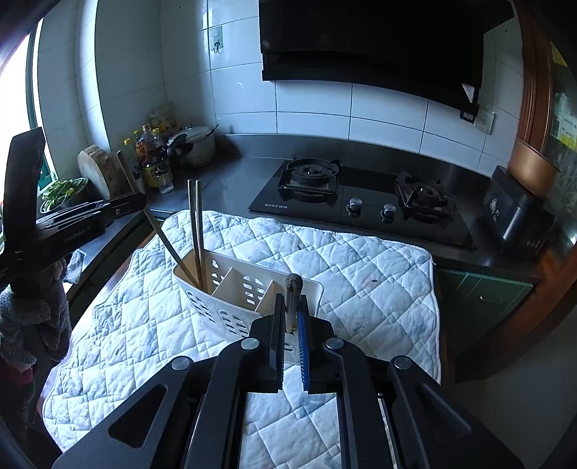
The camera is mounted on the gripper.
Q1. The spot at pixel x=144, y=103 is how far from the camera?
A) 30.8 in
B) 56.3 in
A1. A)

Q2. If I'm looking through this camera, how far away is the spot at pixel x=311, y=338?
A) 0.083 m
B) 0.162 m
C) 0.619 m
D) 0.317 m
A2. A)

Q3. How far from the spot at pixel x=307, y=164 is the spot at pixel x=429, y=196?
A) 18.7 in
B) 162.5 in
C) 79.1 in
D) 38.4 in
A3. A)

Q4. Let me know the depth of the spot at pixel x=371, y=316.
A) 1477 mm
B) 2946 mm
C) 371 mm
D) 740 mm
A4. C)

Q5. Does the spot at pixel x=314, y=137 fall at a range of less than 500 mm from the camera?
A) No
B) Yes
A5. A)

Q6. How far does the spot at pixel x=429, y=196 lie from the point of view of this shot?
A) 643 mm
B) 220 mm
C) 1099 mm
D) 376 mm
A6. A)

